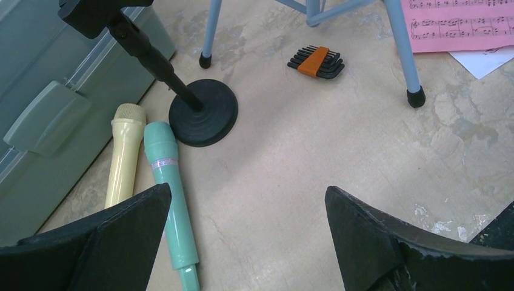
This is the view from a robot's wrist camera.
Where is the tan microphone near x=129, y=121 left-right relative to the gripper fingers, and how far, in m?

0.185 metres to the left.

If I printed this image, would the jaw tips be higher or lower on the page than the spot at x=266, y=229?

Higher.

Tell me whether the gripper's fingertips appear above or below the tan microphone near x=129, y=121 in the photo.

Below.

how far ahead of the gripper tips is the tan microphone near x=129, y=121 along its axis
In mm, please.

About 201 millimetres.

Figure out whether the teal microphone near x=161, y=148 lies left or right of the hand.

Left.

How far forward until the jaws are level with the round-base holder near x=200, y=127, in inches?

About 7.6 inches.

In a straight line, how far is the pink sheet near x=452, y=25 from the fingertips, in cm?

About 38.7 centimetres.

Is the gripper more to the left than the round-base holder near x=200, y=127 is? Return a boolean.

False

